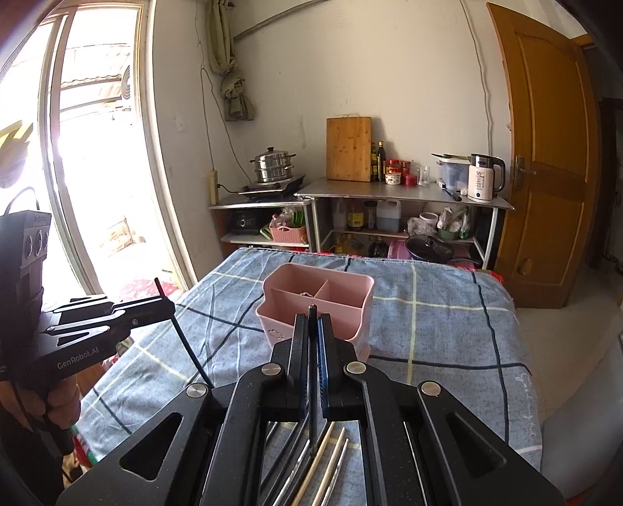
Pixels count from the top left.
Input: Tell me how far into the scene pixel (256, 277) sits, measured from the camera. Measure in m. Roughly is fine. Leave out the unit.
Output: 0.61
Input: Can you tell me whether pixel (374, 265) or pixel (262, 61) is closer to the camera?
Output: pixel (374, 265)
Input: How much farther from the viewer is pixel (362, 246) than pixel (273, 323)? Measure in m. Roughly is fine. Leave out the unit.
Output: 1.40
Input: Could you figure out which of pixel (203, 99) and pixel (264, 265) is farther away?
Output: pixel (203, 99)
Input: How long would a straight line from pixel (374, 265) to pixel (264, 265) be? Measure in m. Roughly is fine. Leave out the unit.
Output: 0.30
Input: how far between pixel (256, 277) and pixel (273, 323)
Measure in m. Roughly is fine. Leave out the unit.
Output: 0.31
